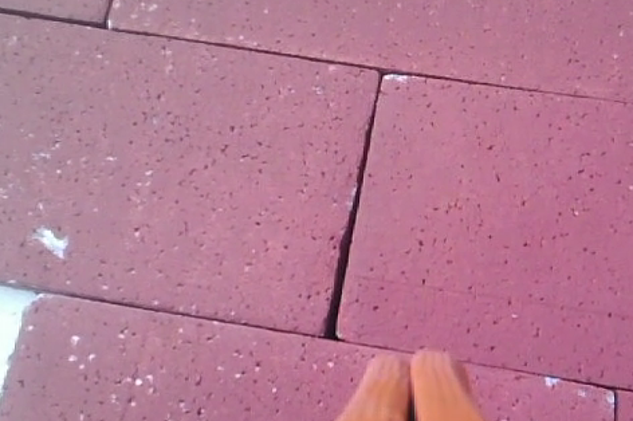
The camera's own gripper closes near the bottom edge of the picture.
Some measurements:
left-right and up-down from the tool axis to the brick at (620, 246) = right by 9cm, down by 3cm
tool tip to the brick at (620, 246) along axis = 15cm
